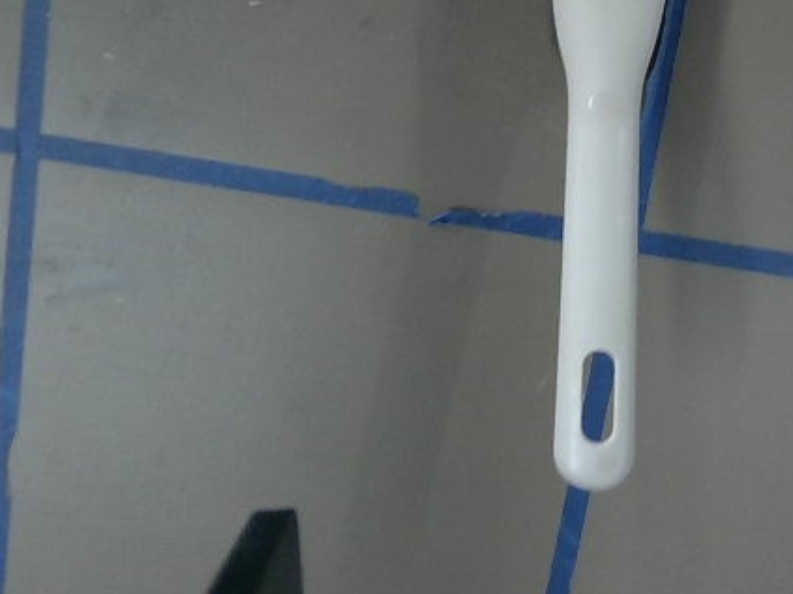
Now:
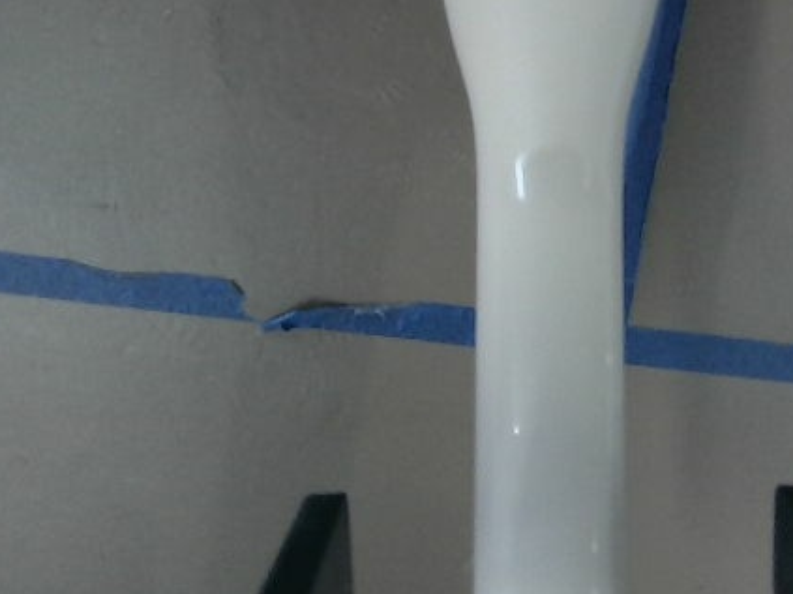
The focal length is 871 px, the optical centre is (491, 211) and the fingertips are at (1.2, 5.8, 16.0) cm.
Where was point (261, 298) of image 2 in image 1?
[428, 204]
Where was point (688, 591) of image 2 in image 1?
[677, 408]
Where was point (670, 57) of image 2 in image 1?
[669, 71]
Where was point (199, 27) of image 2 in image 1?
[409, 46]
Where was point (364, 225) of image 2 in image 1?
[491, 162]
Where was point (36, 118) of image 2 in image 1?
[315, 96]
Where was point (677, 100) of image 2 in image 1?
[673, 94]
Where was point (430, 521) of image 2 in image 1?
[518, 353]
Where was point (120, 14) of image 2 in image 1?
[367, 37]
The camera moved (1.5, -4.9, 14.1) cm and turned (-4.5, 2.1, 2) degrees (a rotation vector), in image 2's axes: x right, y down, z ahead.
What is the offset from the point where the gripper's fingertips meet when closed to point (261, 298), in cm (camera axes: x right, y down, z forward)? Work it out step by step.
In image 1: (428, 204)
Lens distortion: small
With the camera's turn undone = (428, 204) rotated by (4.5, -2.1, -2) degrees = (394, 138)
Disparity in y = 138 - 298 = -160 px
Pixels from centre = 138 - 211 = -73 px
Depth = (focal length * move down - pixels from centre * move ahead) / disparity = (871 * (-4.9) - (-73) * 14.1) / (-160) = (-4267.9 - (-1029.3)) / (-160) = -3238.6 / (-160) = 20.2 cm
Right of the camera = (x - centre x) * depth / focal length = (261 - 491) * 20.2 / 871 = -5.3 cm
Down from the camera = (y - centre y) * depth / focal length = (298 - 211) * 20.2 / 871 = 2.0 cm
Offset = (right, down, depth) - fingertips = (-5.3, 2.0, 20.2) - (1.2, 5.8, 16.0) = (-6.5, -3.8, 4.2) cm
If I closed now, would that point be between the fingertips? no
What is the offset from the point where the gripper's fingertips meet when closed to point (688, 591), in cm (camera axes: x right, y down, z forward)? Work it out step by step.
In image 1: (677, 408)
Lens distortion: small
With the camera's turn undone = (677, 408) rotated by (4.5, -2.1, -2) degrees = (647, 330)
Disparity in y = 330 - 591 = -261 px
Pixels from centre = 330 - 211 = 119 px
Depth = (focal length * move down - pixels from centre * move ahead) / disparity = (871 * (-4.9) - 119 * 14.1) / (-261) = (-4267.9 - 1677.9) / (-261) = -5945.8 / (-261) = 22.8 cm
Right of the camera = (x - centre x) * depth / focal length = (688 - 491) * 22.8 / 871 = 5.2 cm
Down from the camera = (y - centre y) * depth / focal length = (591 - 211) * 22.8 / 871 = 9.9 cm
Offset = (right, down, depth) - fingertips = (5.2, 9.9, 22.8) - (1.2, 5.8, 16.0) = (4.0, 4.1, 6.8) cm
If I closed now, would that point be between the fingertips? no
